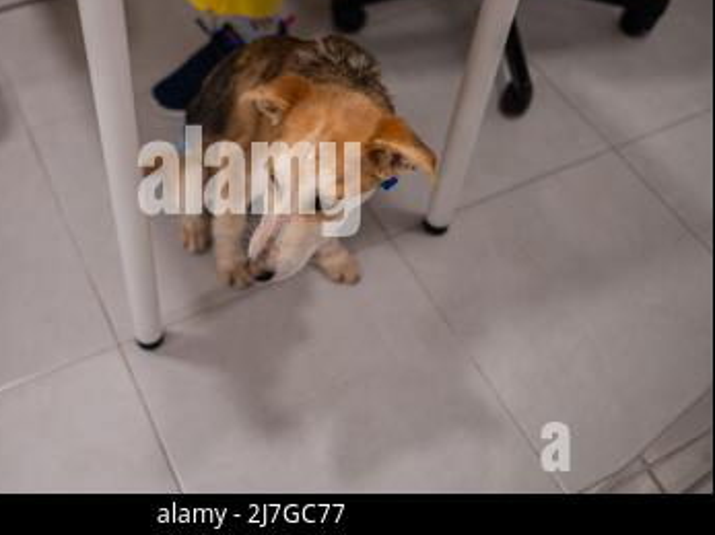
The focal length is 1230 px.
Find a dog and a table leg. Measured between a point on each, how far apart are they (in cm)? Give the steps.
Dog: at (291, 118), depth: about 169.3 cm
Table leg: at (116, 128), depth: about 166.0 cm
Offset in the image plane: about 23.8 cm
Depth offset = 169.3 - 166.0 = 3.3 cm
Distance = sqrt(offset in the image plane^2 + depth offset^2) = sqrt(23.8^2 + 3.3^2) = 24.0 cm
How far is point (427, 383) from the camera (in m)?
2.10
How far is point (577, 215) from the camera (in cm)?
233.4
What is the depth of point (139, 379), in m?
2.08
